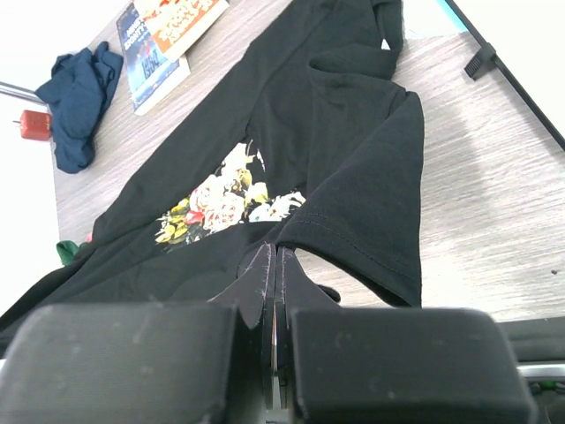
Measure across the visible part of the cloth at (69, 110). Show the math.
Physical size ≈ 23.5 cm
Opposite edges: (55, 155), (89, 49)
Size in pixels = √((89 - 55)² + (155 - 49)²) = 111 px
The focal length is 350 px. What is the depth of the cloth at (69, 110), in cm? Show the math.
Distance = focal length · physical size / size in pixels = 350 · 23.5 / 111 = 74.1 cm
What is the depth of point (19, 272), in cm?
76.0
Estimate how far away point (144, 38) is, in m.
0.62
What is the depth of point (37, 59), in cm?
79.4
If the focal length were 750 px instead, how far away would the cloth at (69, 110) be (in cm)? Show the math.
Distance = focal length · physical size / size in pixels = 750 · 23.5 / 111 = 158.8 cm
